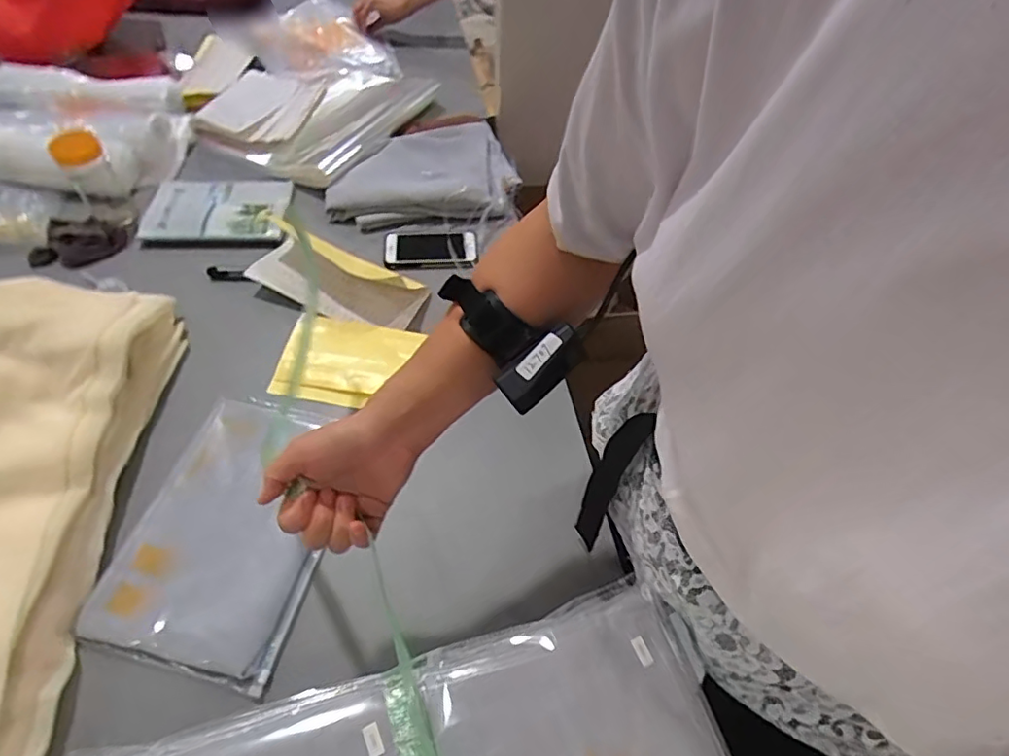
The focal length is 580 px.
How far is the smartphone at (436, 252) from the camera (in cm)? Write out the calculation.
Edge pixels: (383, 251), (477, 249)
Actual span parallel to the image plane ~ 14.5 cm
Apparent span = sqrt((477 - 383)**2 + (251 - 249)**2) = 94 px
Depth = focal length * actual span / apparent span = 580 * 14.5 / 94 = 89.5 cm
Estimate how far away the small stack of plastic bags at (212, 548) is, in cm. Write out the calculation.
Edge pixels: (272, 408), (167, 666)
Actual span parallel to the image plane ~ 30.0 cm
Apparent span = sqrt((272 - 167)**2 + (666 - 408)**2) = 279 px
Depth = focal length * actual span / apparent span = 580 * 30.0 / 279 = 62.4 cm
